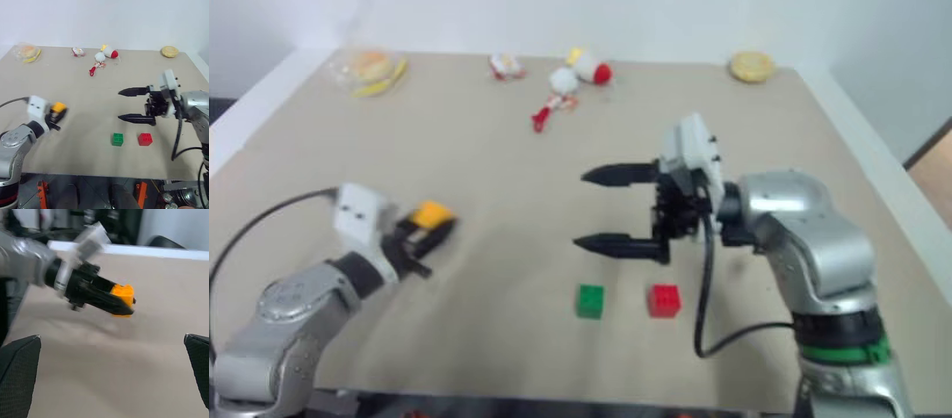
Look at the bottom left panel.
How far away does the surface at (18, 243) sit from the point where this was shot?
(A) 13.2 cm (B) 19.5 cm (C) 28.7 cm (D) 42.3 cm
(C) 28.7 cm
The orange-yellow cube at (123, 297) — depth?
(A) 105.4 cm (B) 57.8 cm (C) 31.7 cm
(C) 31.7 cm
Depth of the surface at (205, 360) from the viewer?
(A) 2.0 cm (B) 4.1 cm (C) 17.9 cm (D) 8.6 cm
(D) 8.6 cm
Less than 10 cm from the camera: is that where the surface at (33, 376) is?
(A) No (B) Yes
(B) Yes
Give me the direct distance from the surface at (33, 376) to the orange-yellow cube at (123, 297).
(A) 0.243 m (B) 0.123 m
(A) 0.243 m
